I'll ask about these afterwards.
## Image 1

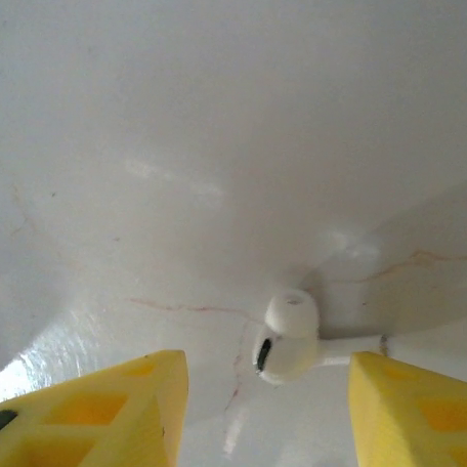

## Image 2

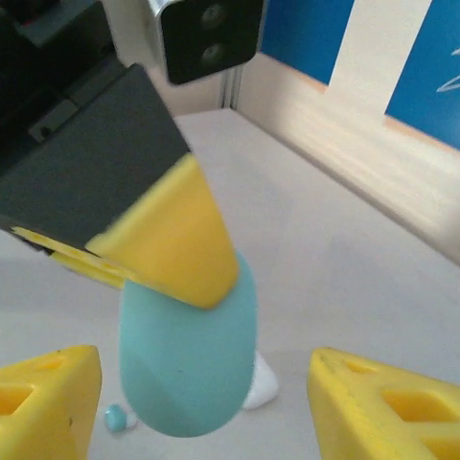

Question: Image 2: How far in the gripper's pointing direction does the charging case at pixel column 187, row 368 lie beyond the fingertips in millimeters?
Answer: 6 millimeters

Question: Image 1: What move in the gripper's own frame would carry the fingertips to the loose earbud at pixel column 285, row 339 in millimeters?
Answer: right by 4 millimeters, then up by 7 millimeters, then forward by 2 millimeters

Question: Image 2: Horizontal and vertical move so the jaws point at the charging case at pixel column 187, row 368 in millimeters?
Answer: left by 5 millimeters, then down by 8 millimeters

